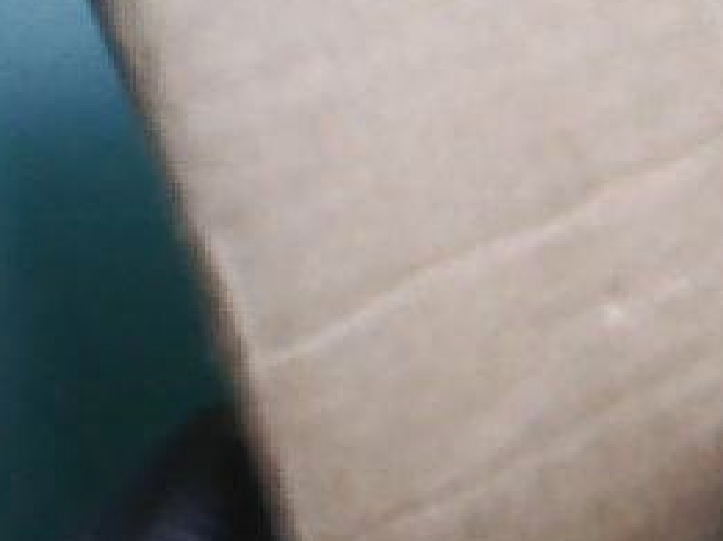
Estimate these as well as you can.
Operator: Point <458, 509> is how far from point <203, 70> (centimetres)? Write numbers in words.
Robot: four centimetres
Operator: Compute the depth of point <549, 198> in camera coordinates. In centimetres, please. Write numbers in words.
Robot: ten centimetres
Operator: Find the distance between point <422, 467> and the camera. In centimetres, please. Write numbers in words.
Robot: ten centimetres
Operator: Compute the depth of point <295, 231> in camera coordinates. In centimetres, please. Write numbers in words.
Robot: nine centimetres
